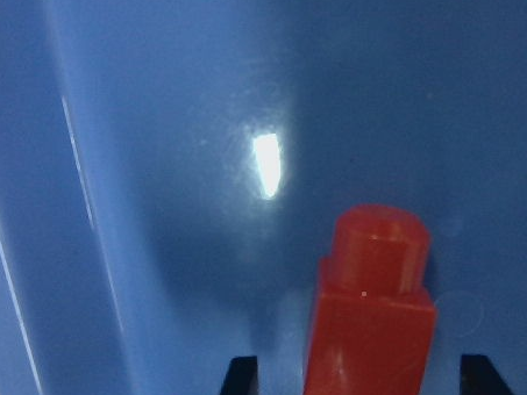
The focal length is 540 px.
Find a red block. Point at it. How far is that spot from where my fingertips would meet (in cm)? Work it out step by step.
Where the fingertips would meet: at (357, 383), depth ≈ 16.0 cm
Red block: at (376, 313), depth ≈ 14.3 cm
Forward = object depth - fingertip depth = 14.3 - 16.0 = -1.7 cm
Right of the fingertips ≈ 0.4 cm
Down from the fingertips ≈ -2.5 cm
Straight-line distance = √(forward² + right² + down²) = √((-1.7)² + 0.4² + (-2.5)²) = 3.0 cm
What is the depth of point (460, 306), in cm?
17.4
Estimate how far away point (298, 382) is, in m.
0.180
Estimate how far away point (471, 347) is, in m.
0.177
